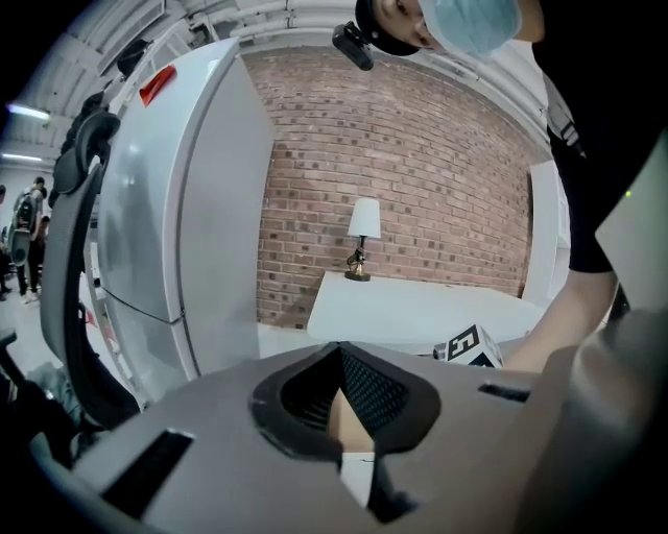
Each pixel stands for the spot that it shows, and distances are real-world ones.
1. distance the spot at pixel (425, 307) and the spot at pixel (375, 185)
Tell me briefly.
Approximately 686 mm.
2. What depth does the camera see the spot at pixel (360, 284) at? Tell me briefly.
About 697 mm.
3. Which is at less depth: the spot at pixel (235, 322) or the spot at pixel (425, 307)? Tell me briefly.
The spot at pixel (425, 307), it seems.
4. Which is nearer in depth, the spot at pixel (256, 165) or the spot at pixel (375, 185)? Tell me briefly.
The spot at pixel (256, 165).
